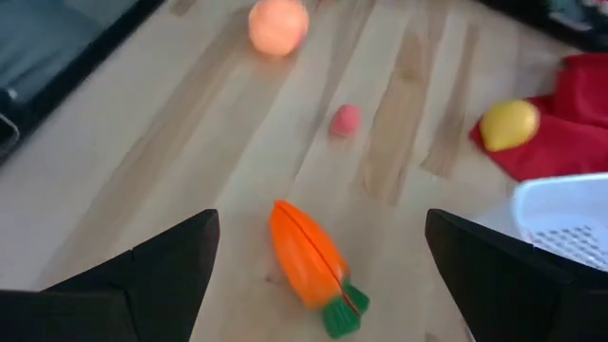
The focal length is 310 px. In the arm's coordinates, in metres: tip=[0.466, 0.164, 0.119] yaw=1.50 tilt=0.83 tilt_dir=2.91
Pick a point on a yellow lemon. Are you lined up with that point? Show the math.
Yellow lemon: pixel (509, 122)
Going straight down, the gripper lands at: (293, 266)
Gap right in the picture ~ 0.196 m
Gap up in the picture ~ 0.130 m
Picture right, in the arm's axes = (cos(yaw), sin(yaw)) = (cos(1.50), sin(1.50)) = (0.071, 0.997)
Picture up, in the arm's axes = (-sin(yaw), cos(yaw)) = (-0.997, 0.071)
Move = gap right * picture right + gap up * picture up = 0.196 * (0.071, 0.997) + 0.130 * (-0.997, 0.071) = (-0.116, 0.205) m
Target = tip + move = (0.466, 0.164) + (-0.116, 0.205) = (0.350, 0.369) m
Length of the move = sqrt((-0.116)**2 + 0.205**2) = 0.236 m
Lined up (within 0.02 m)? 0.236 >= 0.02, so no
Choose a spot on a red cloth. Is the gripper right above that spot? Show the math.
Red cloth: pixel (564, 151)
Going straight down, the gripper lands at: (293, 266)
Gap right in the picture ~ 0.274 m
Gap up in the picture ~ 0.119 m
Picture right, in the arm's axes = (cos(yaw), sin(yaw)) = (cos(1.50), sin(1.50)) = (0.071, 0.997)
Picture up, in the arm's axes = (-sin(yaw), cos(yaw)) = (-0.997, 0.071)
Move = gap right * picture right + gap up * picture up = 0.274 * (0.071, 0.997) + 0.119 * (-0.997, 0.071) = (-0.099, 0.282) m
Target = tip + move = (0.466, 0.164) + (-0.099, 0.282) = (0.367, 0.446) m
Length of the move = sqrt((-0.099)**2 + 0.282**2) = 0.299 m
Lined up (within 0.02 m)? 0.299 >= 0.02, so no
